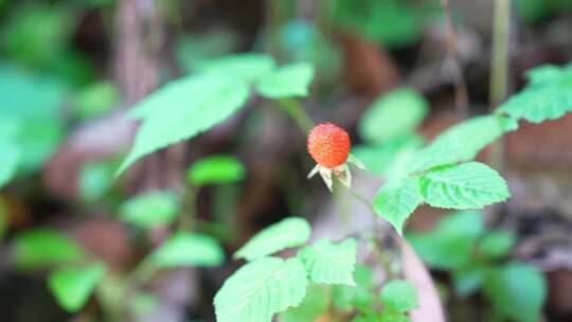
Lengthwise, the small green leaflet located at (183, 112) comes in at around 5.3 centimetres.
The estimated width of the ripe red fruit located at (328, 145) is 1.3 centimetres.
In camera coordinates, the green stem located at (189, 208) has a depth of 47.1 centimetres.
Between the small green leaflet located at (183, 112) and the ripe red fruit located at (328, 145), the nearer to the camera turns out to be the ripe red fruit.
